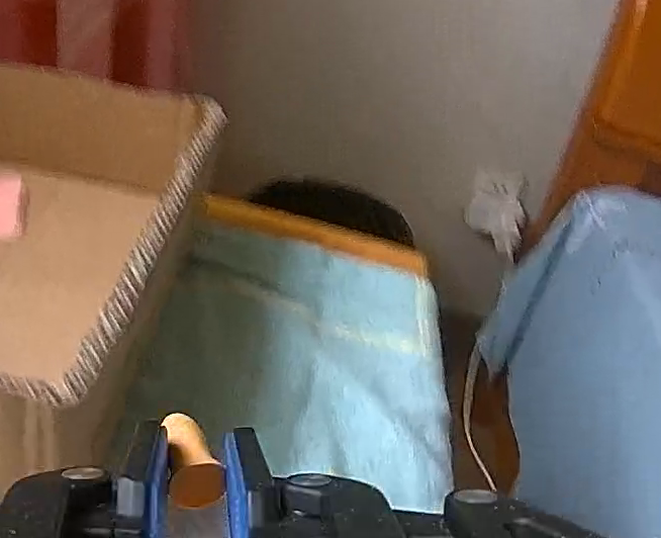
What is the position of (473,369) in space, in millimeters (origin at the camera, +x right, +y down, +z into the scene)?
(225, 154, 1152)

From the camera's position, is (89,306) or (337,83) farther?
(337,83)

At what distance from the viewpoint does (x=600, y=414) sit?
777 mm

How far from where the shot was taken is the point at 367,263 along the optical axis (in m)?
0.45

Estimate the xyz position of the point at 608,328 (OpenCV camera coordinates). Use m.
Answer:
(0.320, 0.066, 0.817)

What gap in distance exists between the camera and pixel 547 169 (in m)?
1.20

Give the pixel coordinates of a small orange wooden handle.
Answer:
[194,466]

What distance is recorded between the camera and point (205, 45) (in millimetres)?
1098

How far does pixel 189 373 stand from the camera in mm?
332

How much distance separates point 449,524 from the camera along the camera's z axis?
0.300 ft

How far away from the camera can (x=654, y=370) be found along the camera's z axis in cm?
69.8

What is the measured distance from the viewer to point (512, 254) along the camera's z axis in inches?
47.42

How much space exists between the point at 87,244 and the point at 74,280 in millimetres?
34

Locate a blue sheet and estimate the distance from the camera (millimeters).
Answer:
[657, 373], 693 millimeters

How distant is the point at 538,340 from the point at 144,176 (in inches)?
27.90

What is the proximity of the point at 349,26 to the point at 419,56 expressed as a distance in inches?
4.58

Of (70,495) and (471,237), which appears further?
(471,237)

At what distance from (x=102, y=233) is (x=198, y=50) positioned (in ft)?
2.58

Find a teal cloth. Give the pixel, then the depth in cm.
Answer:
[323,343], 37.6 cm

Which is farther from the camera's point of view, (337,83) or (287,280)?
(337,83)
